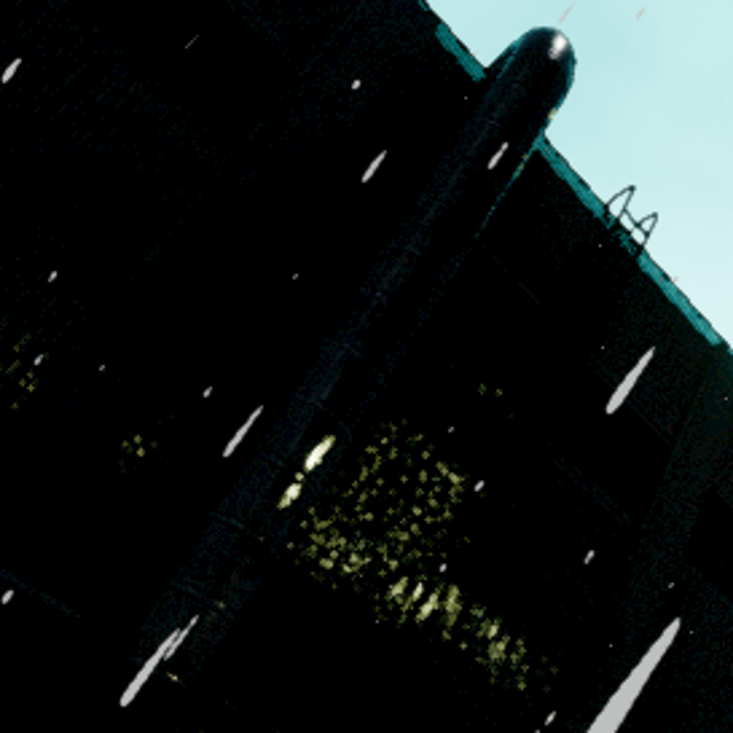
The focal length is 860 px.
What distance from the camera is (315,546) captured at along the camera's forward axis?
1083cm

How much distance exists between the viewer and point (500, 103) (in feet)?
41.4

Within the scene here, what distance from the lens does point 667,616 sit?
43.5ft

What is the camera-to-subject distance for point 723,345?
15.5 metres

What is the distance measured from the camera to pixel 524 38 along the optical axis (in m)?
13.7

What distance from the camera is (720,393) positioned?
15.1 m

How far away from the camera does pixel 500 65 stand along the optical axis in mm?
14652
